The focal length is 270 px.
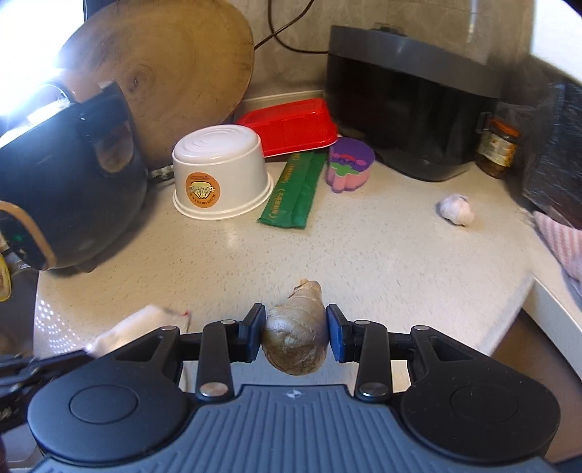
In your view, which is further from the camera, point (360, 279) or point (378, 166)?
point (378, 166)

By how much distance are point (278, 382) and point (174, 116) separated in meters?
0.400

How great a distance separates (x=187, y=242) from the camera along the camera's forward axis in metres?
0.308

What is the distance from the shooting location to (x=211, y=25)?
1.056 ft

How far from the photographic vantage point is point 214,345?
7.8 cm

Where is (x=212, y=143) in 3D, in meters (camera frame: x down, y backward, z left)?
(-0.125, -0.316, 0.101)

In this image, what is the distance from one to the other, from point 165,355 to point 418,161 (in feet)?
1.439

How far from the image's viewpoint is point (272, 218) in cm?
32.9

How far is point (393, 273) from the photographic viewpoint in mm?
278

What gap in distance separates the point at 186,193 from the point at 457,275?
34.6 centimetres

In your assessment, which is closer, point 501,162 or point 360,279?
point 360,279

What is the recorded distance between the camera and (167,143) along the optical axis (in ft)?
1.268

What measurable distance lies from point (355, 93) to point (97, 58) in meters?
0.457

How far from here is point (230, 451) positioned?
1.54 inches

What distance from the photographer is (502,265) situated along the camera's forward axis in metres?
0.286

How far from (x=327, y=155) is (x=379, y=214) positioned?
135 millimetres

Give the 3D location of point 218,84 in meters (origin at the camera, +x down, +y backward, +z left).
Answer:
(-0.254, -0.372, 0.119)

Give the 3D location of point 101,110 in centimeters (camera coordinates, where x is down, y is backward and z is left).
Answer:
(-12.8, -19.1, 18.5)

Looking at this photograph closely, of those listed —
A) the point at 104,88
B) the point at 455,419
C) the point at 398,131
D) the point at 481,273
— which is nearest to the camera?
the point at 455,419

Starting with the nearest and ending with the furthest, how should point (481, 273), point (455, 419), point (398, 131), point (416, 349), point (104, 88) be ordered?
point (455, 419) < point (416, 349) < point (104, 88) < point (481, 273) < point (398, 131)

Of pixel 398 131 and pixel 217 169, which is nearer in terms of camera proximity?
pixel 217 169

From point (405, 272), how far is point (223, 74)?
39.3 centimetres

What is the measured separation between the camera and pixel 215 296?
10.06 inches
